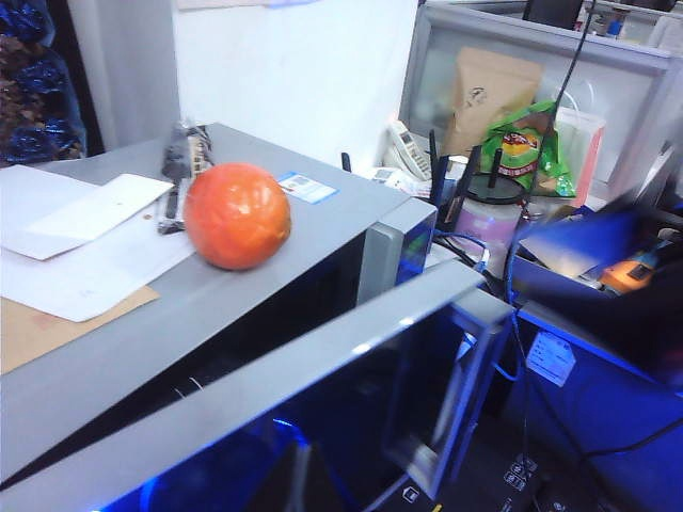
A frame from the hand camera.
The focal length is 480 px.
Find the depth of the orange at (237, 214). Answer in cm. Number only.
32.2
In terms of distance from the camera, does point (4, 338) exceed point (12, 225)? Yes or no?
no
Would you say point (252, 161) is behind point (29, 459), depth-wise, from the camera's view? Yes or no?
yes
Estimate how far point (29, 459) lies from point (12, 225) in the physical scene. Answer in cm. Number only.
22.1
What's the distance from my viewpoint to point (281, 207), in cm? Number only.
34.2
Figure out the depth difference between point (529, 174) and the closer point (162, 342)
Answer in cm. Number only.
70.1
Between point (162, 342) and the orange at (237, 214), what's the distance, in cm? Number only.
9.3
